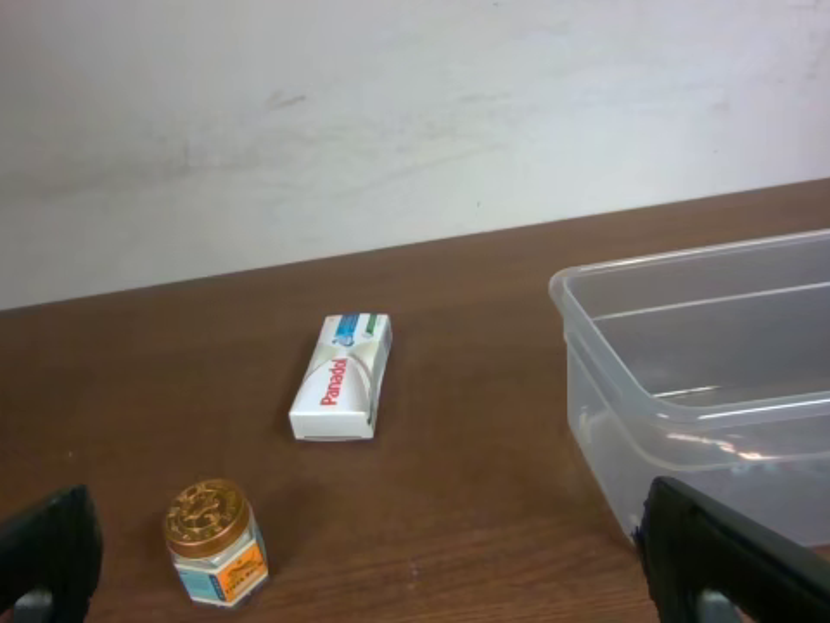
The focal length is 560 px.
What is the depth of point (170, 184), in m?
0.57
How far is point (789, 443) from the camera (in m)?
0.22
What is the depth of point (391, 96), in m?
0.55
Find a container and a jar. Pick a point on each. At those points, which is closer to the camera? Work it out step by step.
Container: pixel (747, 343), depth ≈ 34.0 cm
Jar: pixel (213, 539), depth ≈ 24.7 cm
Depths: 24.7 < 34.0
Answer: jar
